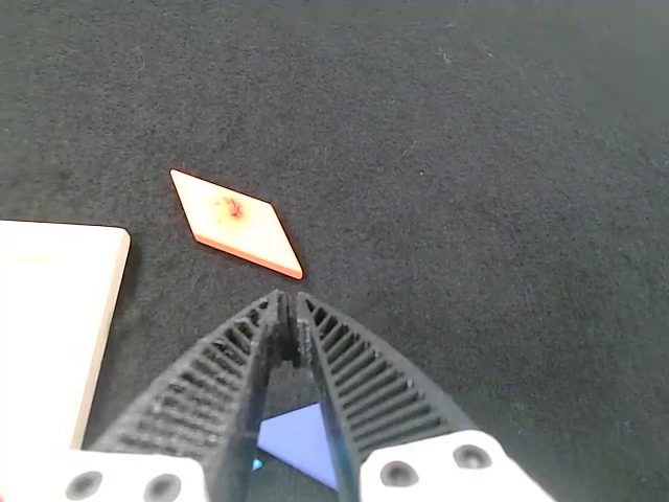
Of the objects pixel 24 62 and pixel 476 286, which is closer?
pixel 476 286

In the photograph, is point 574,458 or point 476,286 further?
point 476,286

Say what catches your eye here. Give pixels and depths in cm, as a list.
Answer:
- orange parallelogram (235,222): 20.0 cm
- blue triangle (298,439): 16.1 cm

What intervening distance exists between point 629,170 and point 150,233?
23.5cm

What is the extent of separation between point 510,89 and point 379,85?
2.88 inches

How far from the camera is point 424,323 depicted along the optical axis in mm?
194

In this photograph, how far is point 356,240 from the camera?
0.210 m

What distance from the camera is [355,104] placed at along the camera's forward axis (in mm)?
250

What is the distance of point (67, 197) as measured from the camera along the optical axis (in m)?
0.209

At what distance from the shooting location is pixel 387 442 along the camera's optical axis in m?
0.086

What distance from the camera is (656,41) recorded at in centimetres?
29.7

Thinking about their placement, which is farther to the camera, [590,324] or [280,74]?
[280,74]

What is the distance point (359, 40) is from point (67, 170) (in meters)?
0.170

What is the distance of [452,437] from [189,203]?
155 mm

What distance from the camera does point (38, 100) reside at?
0.234 metres

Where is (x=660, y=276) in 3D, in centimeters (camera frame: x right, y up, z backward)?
(14.9, -1.5, -21.3)

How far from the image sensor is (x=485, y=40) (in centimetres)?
28.3

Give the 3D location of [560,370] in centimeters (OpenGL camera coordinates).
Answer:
(9.2, -5.0, -18.8)
